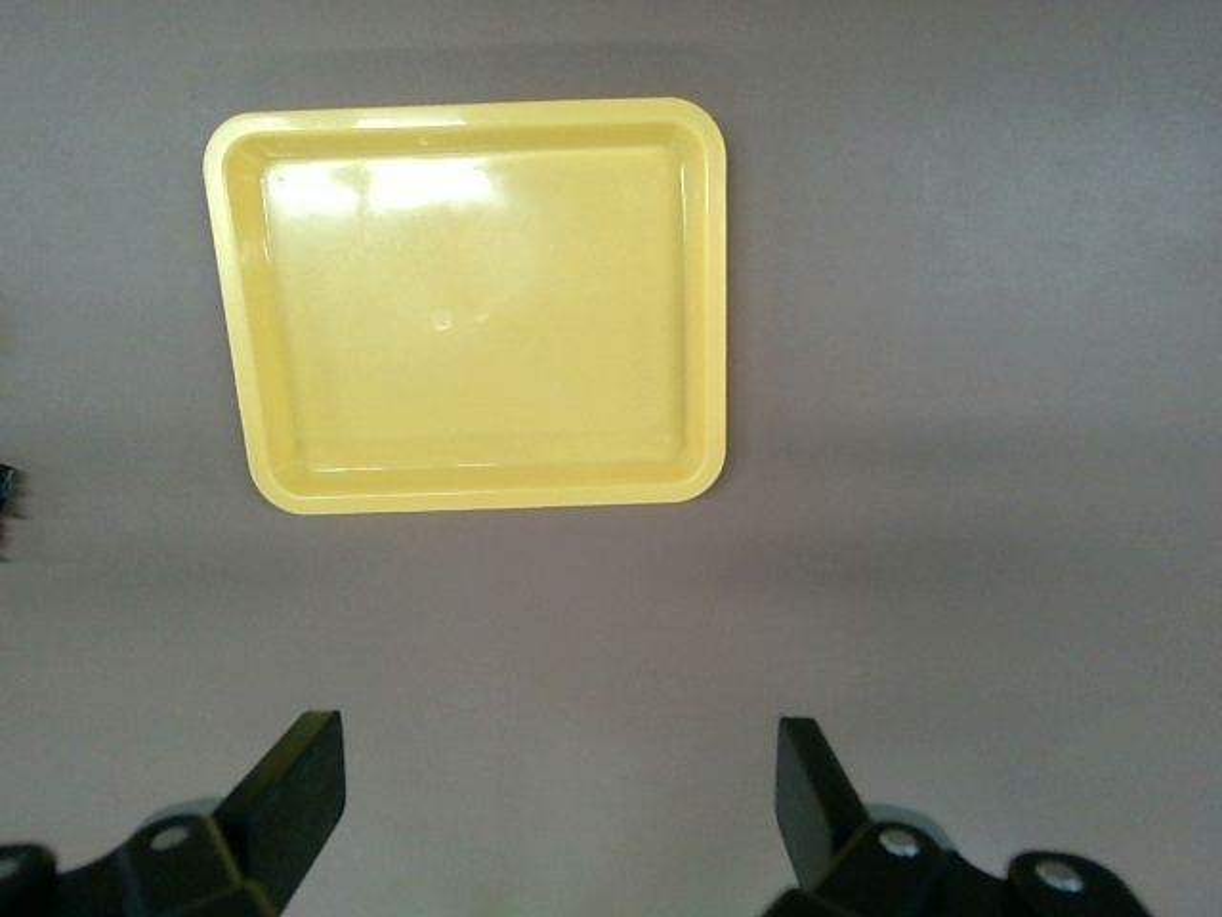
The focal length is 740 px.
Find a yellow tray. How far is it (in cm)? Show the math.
Location: (468, 306)
Edge pixels: (226, 317), (725, 298)
Span in pixels = sqrt((725 - 226)^2 + (317 - 298)^2) = 499 px
Actual span ≈ 33.5 cm
Distance from the camera = focal length * actual span / span in pixels = 740 * 33.5 / 499 = 49.7 cm
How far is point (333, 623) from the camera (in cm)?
57.6
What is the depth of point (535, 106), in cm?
47.1
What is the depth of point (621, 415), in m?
0.539
